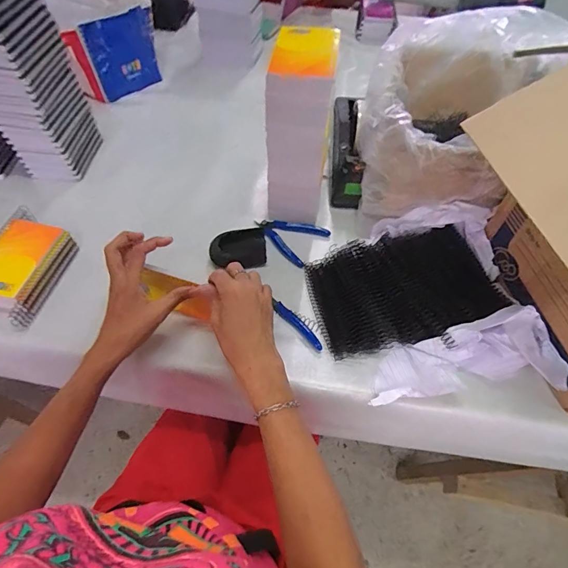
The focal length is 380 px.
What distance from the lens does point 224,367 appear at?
49.7 centimetres

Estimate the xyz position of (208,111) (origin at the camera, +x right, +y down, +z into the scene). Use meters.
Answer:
(-0.154, -0.349, 0.810)

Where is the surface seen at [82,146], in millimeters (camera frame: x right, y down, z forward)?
(-341, -229, 666)

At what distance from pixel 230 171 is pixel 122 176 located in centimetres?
19.1

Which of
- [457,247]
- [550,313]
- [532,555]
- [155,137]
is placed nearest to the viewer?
[550,313]

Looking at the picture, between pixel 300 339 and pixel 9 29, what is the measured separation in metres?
0.523

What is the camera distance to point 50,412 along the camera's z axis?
40.2cm

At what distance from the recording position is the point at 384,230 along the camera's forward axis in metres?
0.584

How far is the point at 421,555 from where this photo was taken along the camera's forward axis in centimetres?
101.9

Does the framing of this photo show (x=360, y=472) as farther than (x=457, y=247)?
Yes

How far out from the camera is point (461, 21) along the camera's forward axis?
1.922ft

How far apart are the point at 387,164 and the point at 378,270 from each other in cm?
14.9

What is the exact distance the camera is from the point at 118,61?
2.473 feet

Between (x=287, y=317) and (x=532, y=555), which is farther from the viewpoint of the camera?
(x=532, y=555)

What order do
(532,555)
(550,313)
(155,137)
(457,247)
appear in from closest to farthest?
1. (550,313)
2. (457,247)
3. (155,137)
4. (532,555)

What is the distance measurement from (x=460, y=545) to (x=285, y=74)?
121.8 cm

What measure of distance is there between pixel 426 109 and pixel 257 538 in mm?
687

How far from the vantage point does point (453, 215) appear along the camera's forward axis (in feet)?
1.834

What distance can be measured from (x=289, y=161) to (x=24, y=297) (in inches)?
15.64

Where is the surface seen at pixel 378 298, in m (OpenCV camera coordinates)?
(0.143, 0.024, 0.581)

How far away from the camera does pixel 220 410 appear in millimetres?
574

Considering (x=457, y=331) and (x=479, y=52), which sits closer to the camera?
(x=457, y=331)

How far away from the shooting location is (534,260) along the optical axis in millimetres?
494
